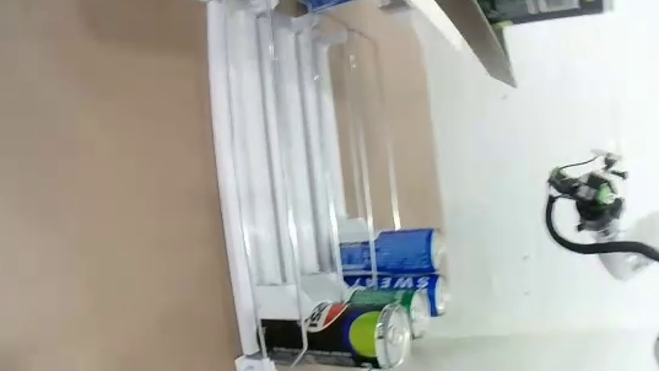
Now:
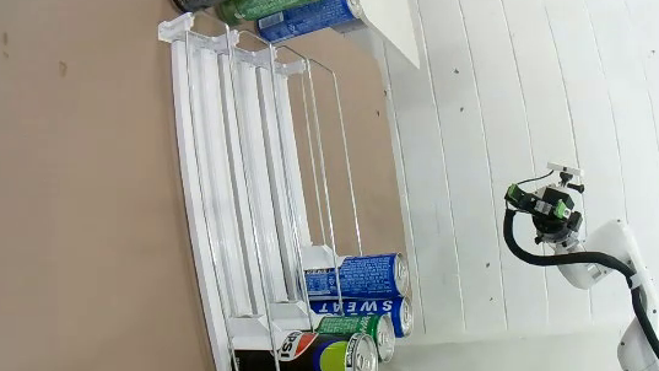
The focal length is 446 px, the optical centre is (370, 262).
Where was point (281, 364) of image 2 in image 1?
[309, 334]
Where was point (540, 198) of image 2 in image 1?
[584, 182]
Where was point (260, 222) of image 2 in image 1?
[295, 192]
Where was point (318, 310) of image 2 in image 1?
[351, 284]
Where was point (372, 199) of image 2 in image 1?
[411, 178]
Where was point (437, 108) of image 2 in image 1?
[479, 95]
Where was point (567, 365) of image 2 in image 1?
[601, 362]
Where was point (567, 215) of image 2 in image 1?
[610, 201]
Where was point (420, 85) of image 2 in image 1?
[462, 71]
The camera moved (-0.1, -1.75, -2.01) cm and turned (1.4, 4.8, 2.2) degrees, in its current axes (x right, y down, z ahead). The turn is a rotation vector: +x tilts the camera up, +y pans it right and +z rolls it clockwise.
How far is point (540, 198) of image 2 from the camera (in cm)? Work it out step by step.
In image 1: (584, 182)
Lens distortion: too large to triangulate
Depth ≈ 79.4 cm
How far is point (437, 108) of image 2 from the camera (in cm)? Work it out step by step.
In image 1: (479, 95)
Lens distortion: too large to triangulate
Depth ≈ 188.5 cm
